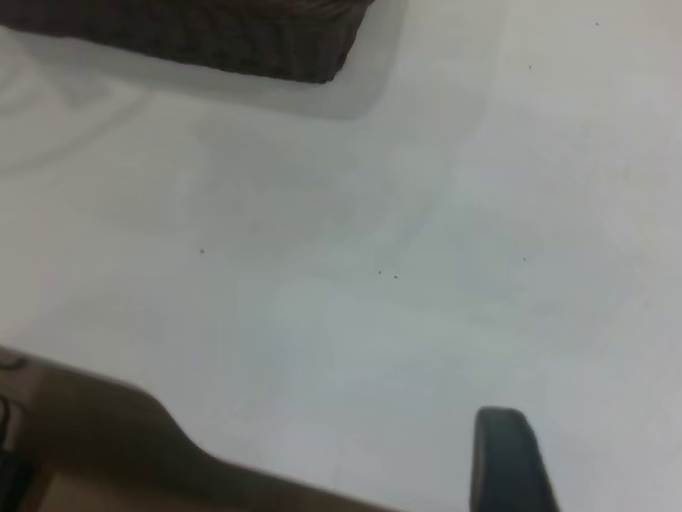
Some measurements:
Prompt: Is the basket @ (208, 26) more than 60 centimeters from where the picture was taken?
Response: No.

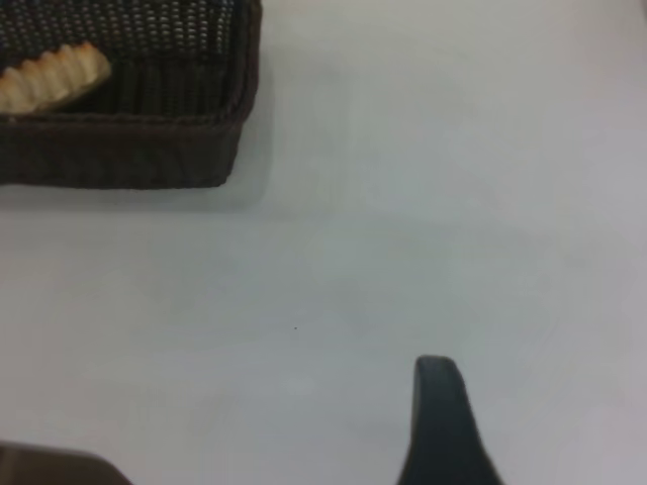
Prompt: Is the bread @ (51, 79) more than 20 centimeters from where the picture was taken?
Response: Yes.

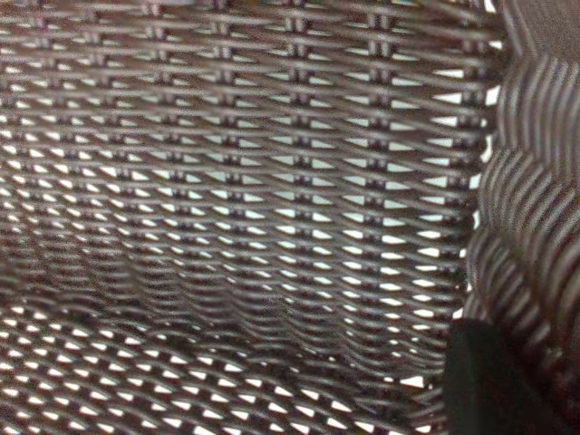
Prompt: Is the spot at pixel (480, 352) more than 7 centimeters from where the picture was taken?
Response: Yes.

